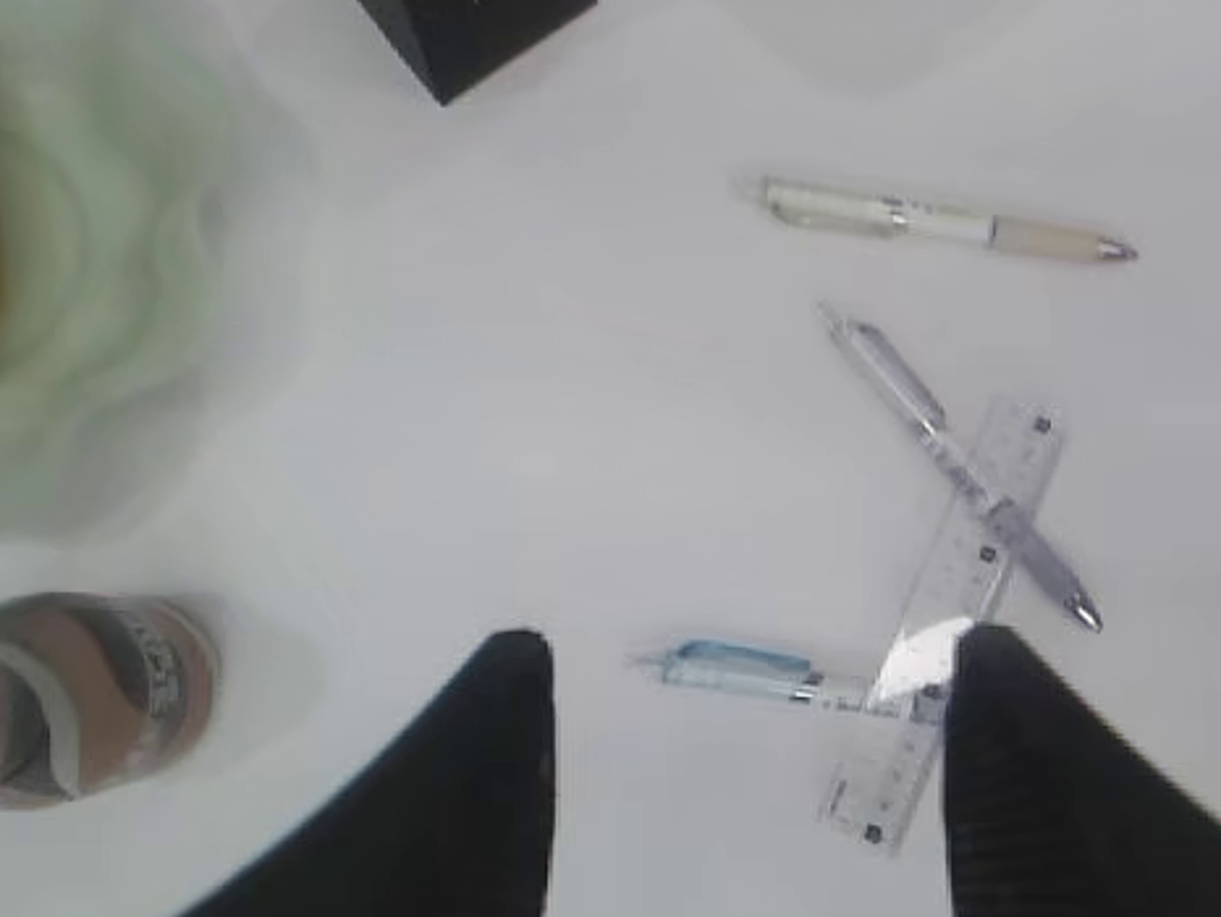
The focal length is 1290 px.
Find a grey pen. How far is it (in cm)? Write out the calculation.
Pixel: (863, 344)
Edge pixels: (835, 309), (1100, 630)
Size in pixels = √((1100 − 835)² + (630 − 309)²) = 416 px
Real size ≈ 14.2 cm
Depth = focal length × real size / size in pixels = 1290 × 14.2 / 416 = 44.0 cm
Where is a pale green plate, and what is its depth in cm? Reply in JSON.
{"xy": [111, 121], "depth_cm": 43.8}
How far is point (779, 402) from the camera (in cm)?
45.0
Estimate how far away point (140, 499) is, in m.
0.429
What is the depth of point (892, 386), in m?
0.447
